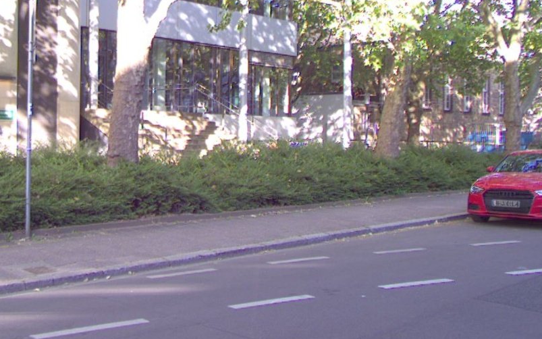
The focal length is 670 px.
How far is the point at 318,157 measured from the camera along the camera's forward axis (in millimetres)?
15919

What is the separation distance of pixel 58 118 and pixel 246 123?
31.5 feet

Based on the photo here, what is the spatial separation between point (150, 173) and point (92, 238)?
2282 mm

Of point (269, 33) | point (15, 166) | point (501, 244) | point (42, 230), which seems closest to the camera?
point (42, 230)

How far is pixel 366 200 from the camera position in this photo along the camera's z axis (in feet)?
52.2

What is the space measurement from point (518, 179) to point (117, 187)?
299 inches

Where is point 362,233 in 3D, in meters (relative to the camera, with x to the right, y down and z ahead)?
(1.45, 1.02, 11.95)

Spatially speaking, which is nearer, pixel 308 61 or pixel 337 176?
pixel 337 176

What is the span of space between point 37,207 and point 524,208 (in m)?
8.94

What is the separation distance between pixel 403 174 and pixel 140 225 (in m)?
8.79

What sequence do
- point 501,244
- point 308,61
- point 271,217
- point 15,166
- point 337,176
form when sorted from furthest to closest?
1. point 308,61
2. point 337,176
3. point 271,217
4. point 501,244
5. point 15,166

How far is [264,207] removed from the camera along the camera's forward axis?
13.1m

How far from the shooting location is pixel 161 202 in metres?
11.3

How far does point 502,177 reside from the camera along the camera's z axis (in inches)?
548

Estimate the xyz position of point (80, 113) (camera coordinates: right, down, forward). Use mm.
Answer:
(-5933, -1677, 20388)

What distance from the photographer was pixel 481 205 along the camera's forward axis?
46.3 feet

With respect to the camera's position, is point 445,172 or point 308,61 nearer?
point 445,172

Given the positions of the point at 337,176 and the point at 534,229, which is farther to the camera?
the point at 337,176

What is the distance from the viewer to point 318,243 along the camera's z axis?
10664mm

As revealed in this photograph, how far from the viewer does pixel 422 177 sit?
716 inches

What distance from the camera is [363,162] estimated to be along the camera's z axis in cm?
1761

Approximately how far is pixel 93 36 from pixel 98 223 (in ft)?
39.6

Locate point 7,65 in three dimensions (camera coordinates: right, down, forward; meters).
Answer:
(-7.07, -2.68, 17.05)
